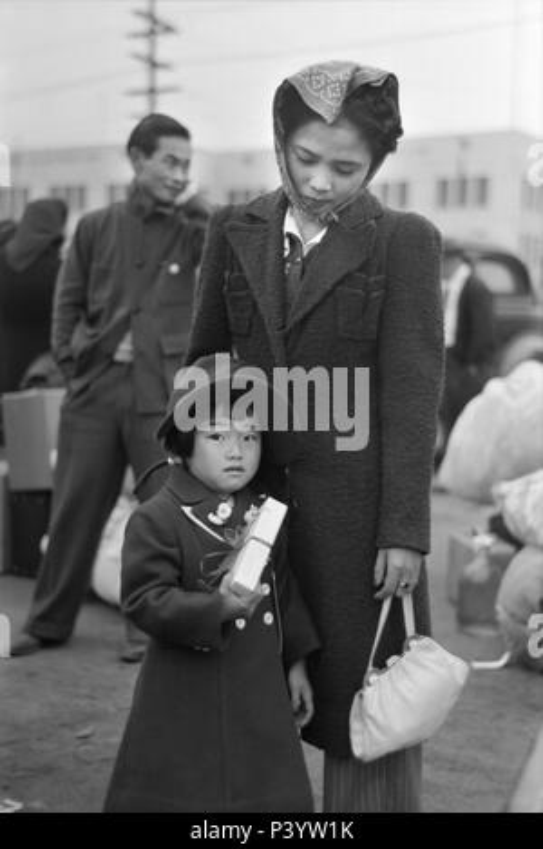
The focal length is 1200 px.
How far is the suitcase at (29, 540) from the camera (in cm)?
507.4
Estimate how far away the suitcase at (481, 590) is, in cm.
451.6
